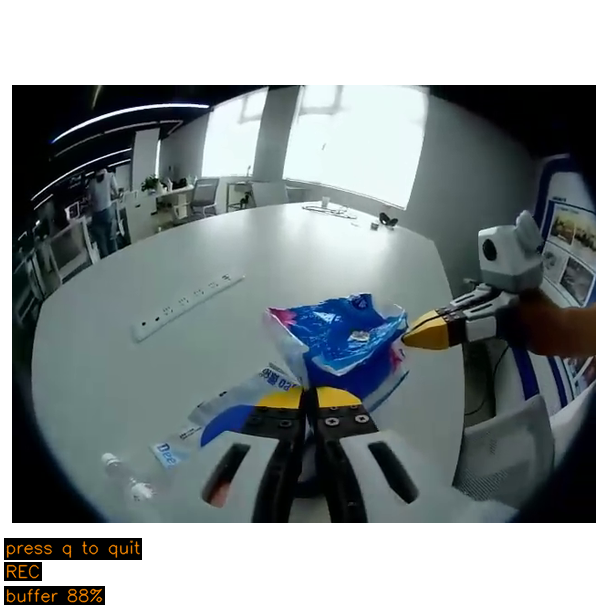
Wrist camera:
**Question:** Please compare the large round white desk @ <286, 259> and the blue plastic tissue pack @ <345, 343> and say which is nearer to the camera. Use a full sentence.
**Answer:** Depth-wise, of the large round white desk @ <286, 259> and the blue plastic tissue pack @ <345, 343>, the nearer is the blue plastic tissue pack.

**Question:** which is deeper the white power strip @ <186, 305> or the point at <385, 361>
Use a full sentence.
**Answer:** Of the white power strip @ <186, 305> and the point at <385, 361>, the more remote from the camera is the white power strip @ <186, 305>.

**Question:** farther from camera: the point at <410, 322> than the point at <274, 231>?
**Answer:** no

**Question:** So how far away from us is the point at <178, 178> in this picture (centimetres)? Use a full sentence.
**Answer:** Along the camera's viewing axis, the point at <178, 178> is 344.1 cm out.

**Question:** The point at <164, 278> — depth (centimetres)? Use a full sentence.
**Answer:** The point at <164, 278> appears at a camera distance of 39.1 cm.

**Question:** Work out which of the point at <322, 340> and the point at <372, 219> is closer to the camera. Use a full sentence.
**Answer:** Of the point at <322, 340> and the point at <372, 219>, nearest the camera position is the point at <322, 340>.

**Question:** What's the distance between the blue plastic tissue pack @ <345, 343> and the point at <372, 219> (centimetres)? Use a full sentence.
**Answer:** A straight line from the blue plastic tissue pack @ <345, 343> to the point at <372, 219> would be 162.1 cm long.

